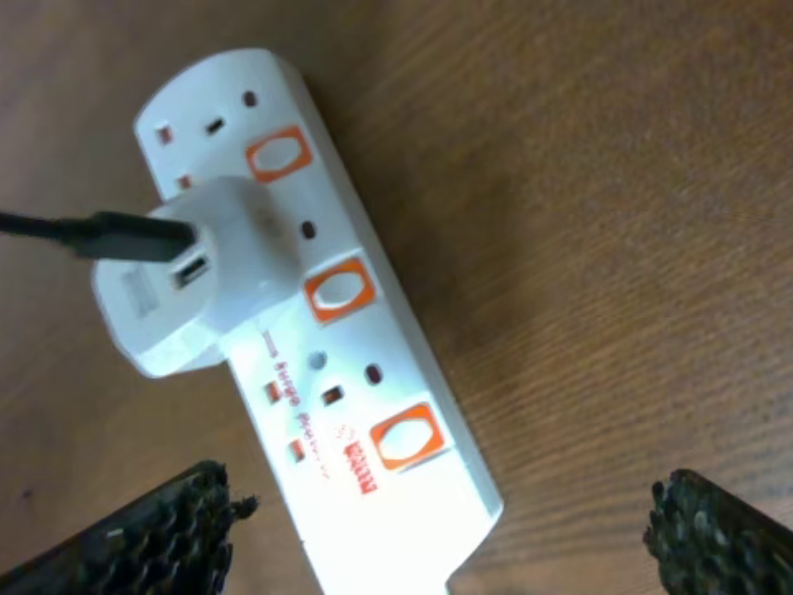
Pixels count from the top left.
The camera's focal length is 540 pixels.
the charger @ (175, 304) relative to gripper: Left: 8.5 cm / up: 0.0 cm / forward: 7.6 cm
